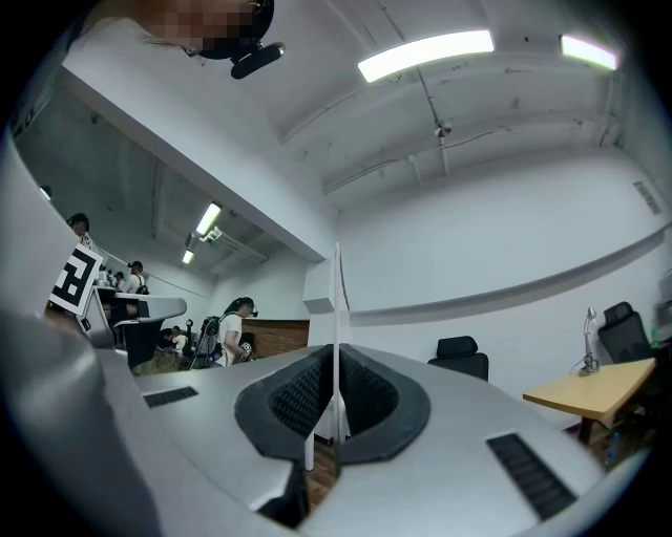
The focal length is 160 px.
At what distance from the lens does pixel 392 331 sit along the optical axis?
60.18 inches

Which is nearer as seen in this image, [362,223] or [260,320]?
[362,223]

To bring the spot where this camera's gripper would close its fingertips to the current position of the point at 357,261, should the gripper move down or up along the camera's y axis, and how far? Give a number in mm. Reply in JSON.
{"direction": "up", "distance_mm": 111}

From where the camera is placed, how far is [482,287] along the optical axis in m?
1.073

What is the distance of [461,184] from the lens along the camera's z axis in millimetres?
1540

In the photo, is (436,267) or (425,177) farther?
(425,177)

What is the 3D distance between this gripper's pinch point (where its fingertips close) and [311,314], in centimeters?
202.5

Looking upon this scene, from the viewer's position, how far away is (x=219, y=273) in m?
5.391

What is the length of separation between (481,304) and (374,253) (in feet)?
4.121

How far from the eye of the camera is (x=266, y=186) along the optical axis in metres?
1.422

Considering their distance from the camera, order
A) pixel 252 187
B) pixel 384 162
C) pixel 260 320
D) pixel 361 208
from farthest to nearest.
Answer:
pixel 260 320
pixel 361 208
pixel 384 162
pixel 252 187

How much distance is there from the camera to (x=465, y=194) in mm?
1465

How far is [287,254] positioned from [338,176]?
177.9 centimetres

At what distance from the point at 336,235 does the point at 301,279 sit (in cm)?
89.9

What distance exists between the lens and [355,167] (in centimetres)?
208.4

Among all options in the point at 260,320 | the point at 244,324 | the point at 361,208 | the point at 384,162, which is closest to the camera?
the point at 384,162

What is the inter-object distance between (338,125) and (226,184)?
1.523 m

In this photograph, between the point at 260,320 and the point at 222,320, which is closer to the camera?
the point at 222,320

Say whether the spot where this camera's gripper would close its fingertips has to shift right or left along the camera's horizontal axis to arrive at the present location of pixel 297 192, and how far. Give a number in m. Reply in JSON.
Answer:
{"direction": "left", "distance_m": 0.482}

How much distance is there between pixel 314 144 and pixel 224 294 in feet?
16.611

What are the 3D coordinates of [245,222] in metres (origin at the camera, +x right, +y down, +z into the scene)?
(-2.012, -0.952, 3.119)

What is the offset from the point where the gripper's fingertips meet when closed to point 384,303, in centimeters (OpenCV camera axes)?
(49.2, 32.8, 144.4)

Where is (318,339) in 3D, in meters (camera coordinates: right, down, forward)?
(-0.221, 0.874, 1.785)

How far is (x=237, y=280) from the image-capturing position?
4212mm

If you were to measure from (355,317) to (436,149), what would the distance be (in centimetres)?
223.9

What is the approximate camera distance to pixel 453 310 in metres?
1.266

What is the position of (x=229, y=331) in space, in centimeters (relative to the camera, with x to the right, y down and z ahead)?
(-105.9, 64.8, 131.7)
